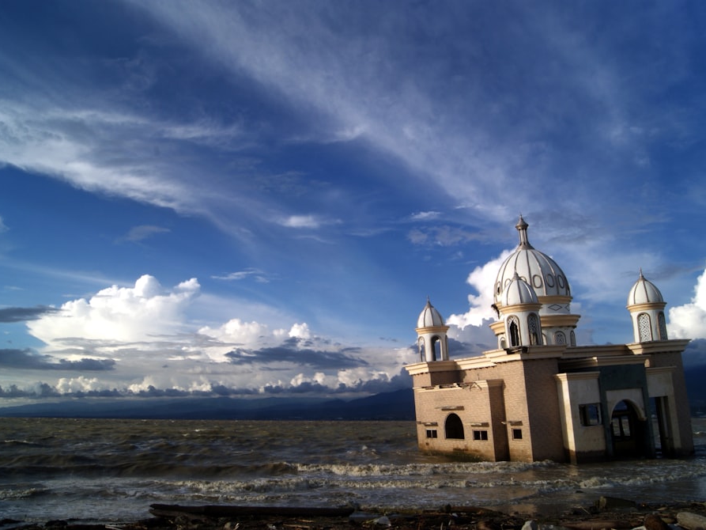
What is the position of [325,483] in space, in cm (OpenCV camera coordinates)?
(-106, 845, 2259)

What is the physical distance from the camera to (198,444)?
1783 inches

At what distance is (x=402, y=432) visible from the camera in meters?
67.7

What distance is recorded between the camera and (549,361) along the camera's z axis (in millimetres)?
24771

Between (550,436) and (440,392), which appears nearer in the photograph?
(550,436)

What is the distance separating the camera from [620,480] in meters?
20.1

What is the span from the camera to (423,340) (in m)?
32.7

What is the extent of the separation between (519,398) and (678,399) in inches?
318

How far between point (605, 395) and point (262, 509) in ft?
51.9

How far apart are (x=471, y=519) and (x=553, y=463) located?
11.0 m

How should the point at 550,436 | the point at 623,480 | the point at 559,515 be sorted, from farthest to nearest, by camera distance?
the point at 550,436, the point at 623,480, the point at 559,515

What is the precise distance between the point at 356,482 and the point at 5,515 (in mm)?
11692

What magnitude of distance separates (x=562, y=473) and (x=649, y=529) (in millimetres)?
10748

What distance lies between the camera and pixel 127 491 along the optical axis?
22.0m

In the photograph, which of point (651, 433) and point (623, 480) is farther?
point (651, 433)

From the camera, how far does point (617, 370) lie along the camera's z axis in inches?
986

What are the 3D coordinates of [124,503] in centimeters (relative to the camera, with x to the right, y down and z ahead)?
(-758, 793, 1953)

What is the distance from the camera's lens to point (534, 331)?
85.9ft

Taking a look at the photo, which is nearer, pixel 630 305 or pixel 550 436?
pixel 550 436

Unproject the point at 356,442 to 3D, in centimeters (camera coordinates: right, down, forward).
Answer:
(33, 1441, 4740)

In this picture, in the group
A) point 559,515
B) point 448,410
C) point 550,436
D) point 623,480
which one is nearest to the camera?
point 559,515

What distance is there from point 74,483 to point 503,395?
18879 mm

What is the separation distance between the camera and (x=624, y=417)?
30.2 metres
